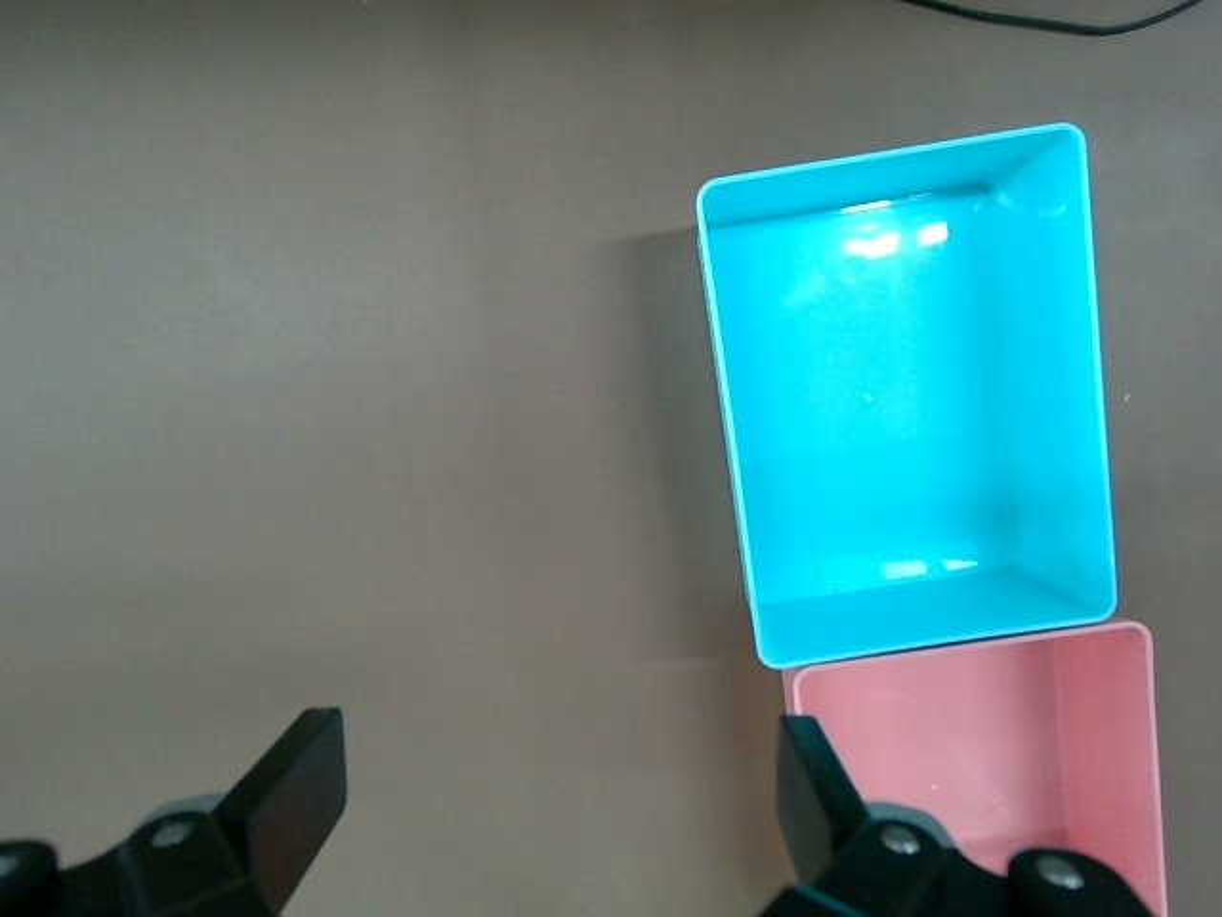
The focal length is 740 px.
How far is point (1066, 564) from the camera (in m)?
0.521
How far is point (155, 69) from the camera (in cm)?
54.8
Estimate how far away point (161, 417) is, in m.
0.583
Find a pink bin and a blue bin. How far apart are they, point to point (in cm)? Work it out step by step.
Pink bin: at (1020, 740), depth ≈ 60.1 cm
Blue bin: at (905, 323), depth ≈ 56.3 cm
Offset in the image plane ≈ 35.2 cm
Depth offset = 60.1 − 56.3 = 3.8 cm
Straight-line distance = √(offset in the image plane² + depth offset²) = √(35.2² + 3.8²) = 35.4 cm
